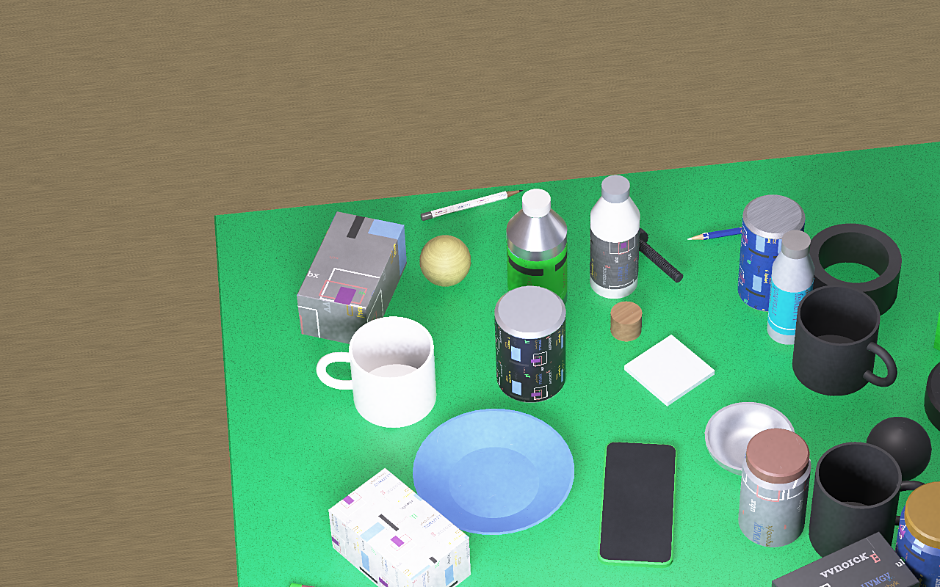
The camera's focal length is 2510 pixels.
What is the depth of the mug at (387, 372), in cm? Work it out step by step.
True size ≈ 11.4 cm
Opposite edges: (356, 332), (422, 418)
Size in the image = √((422 − 356)² + (418 − 332)²) = 108 px
Distance from the camera = focal length × true size ÷ size in the image = 2510 × 11.4 ÷ 108 = 264.9 cm
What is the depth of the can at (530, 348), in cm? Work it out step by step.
True size ≈ 12.5 cm
Opposite edges: (530, 286), (530, 402)
Size in the image = 402 − 286 = 116 px
Distance from the camera = focal length × true size ÷ size in the image = 2510 × 12.5 ÷ 116 = 270.5 cm
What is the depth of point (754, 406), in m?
2.611
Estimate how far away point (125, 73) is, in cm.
395.1
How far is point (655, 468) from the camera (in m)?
2.582
